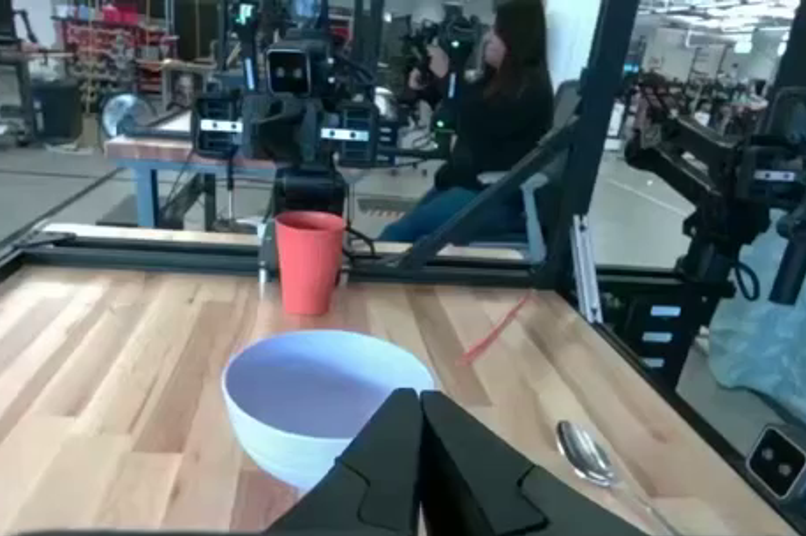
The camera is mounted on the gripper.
For a student exercise: find the displacement, in the gripper frame, from the fingertips to the silver spoon seen at 588,457. (in centimeters) Positive means left and up and forward. -> [-16.5, -21.0, 30.9]
